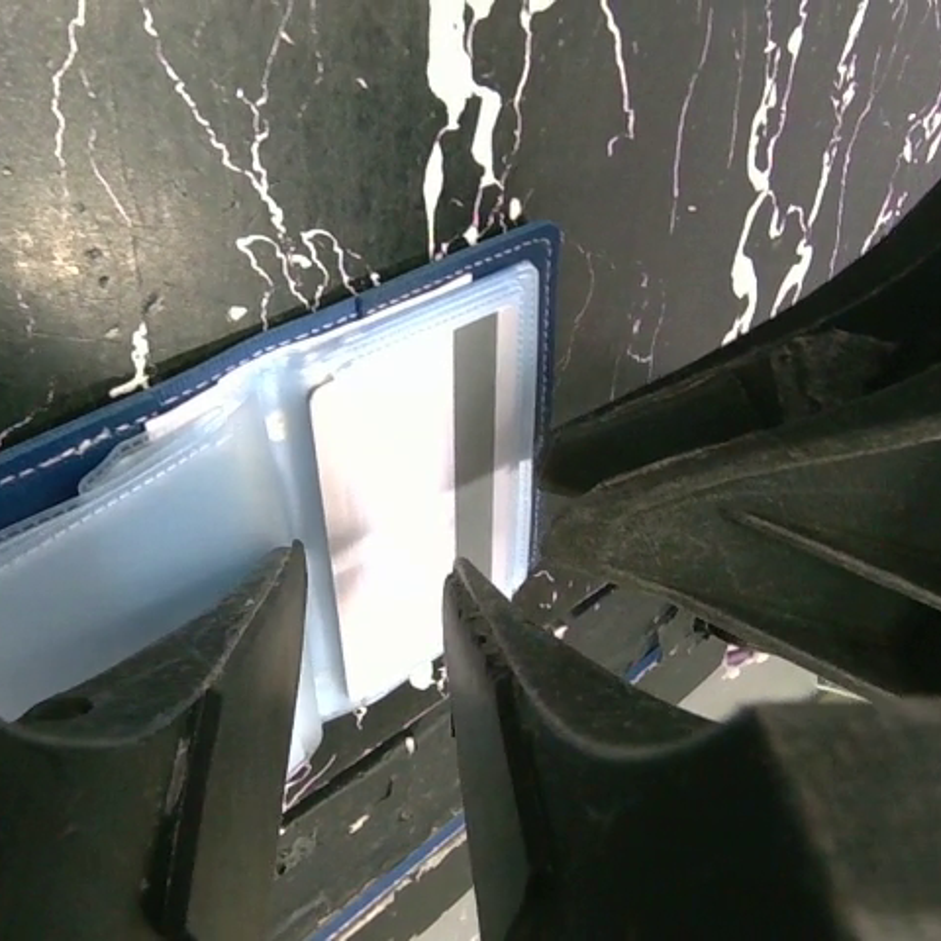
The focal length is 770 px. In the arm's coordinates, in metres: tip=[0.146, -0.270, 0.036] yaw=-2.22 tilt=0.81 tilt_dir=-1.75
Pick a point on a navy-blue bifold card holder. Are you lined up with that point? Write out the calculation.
Navy-blue bifold card holder: pixel (369, 430)
Where the gripper would land if lowered straight down: (328, 544)
Gap right in the picture: about 0.012 m
Gap up in the picture: about 0.023 m
Picture right, in the arm's axes = (cos(yaw), sin(yaw)) = (cos(-2.22), sin(-2.22)) = (-0.605, -0.797)
Picture up, in the arm's axes = (-sin(yaw), cos(yaw)) = (0.797, -0.605)
Move = gap right * picture right + gap up * picture up = 0.012 * (-0.605, -0.797) + 0.023 * (0.797, -0.605) = (0.011, -0.023) m
Target = tip + move = (0.146, -0.270) + (0.011, -0.023) = (0.157, -0.293) m
Distance to move = sqrt(0.011^2 + (-0.023)^2) = 0.025 m
Lined up (within 0.02 m)? 0.025 >= 0.02, so no
